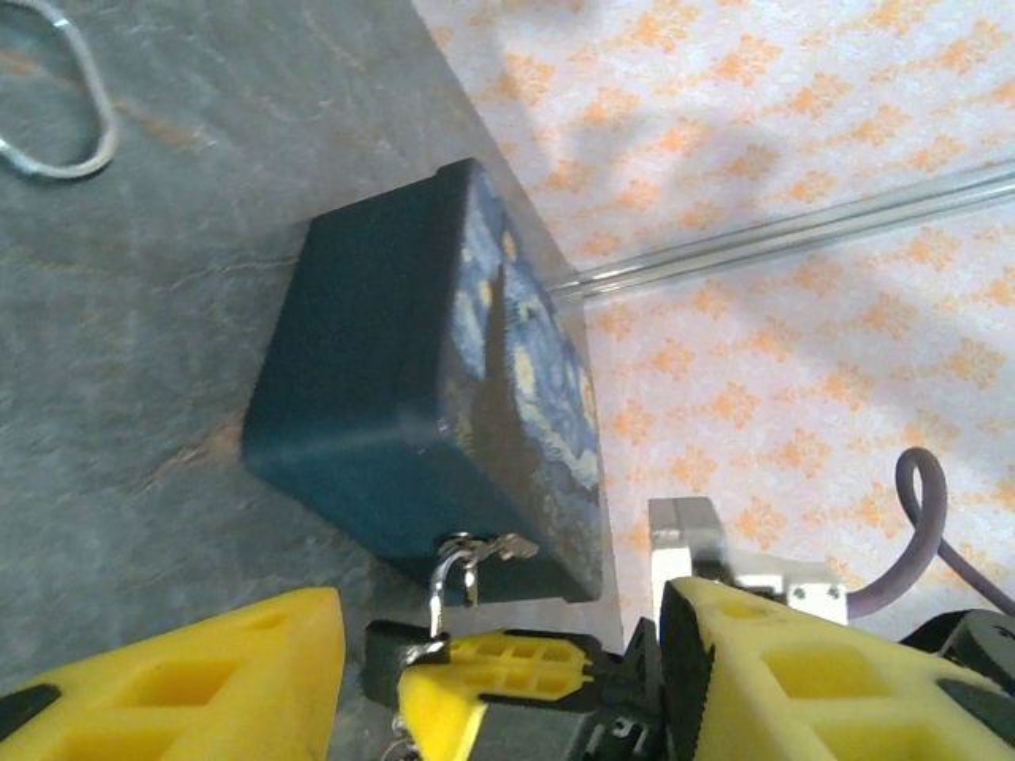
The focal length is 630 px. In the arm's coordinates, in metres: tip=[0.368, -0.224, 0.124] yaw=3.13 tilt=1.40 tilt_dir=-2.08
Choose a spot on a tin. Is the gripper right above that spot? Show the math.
Tin: at (368, 341)
Going straight down, the gripper lands at: (0, 660)
Gap right in the image ≈ 0.040 m
Gap up in the image ≈ 0.097 m
Image right, in the arm's axes = (cos(yaw), sin(yaw)) = (cos(3.13), sin(3.13)) = (-1.000, 0.012)
Image up, in the arm's axes = (-sin(yaw), cos(yaw)) = (-0.012, -1.000)
Move = gap right * image right + gap up * image up = 0.040 * (-1.000, 0.012) + 0.097 * (-0.012, -1.000) = (-0.041, -0.097) m
New position = tip + move = (0.368, -0.224) + (-0.041, -0.097) = (0.327, -0.321) m
Distance to move = sqrt((-0.041)^2 + (-0.097)^2) = 0.105 m
Lined up (within 0.02 m)? 0.105 >= 0.02, so no
